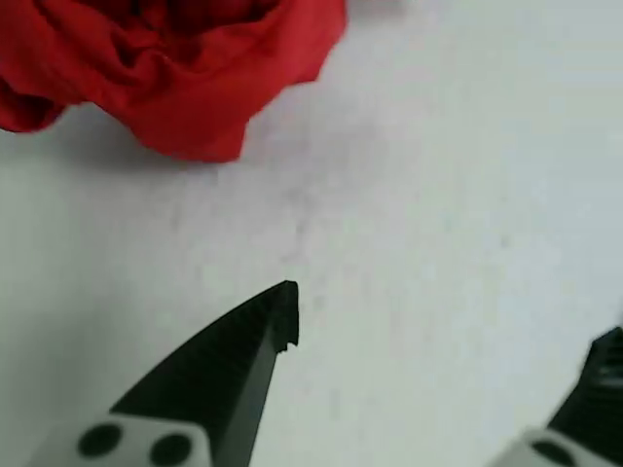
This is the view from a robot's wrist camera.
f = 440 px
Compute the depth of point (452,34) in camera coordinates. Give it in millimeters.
roughly 229 mm
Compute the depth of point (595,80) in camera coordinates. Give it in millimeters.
roughly 231 mm
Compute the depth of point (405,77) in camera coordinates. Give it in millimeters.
roughly 226 mm
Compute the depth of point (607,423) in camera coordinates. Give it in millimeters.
roughly 81 mm
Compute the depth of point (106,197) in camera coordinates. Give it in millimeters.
roughly 214 mm
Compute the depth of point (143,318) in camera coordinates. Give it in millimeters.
roughly 212 mm
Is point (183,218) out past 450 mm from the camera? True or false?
false
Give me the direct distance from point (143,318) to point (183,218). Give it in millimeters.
roughly 52 mm
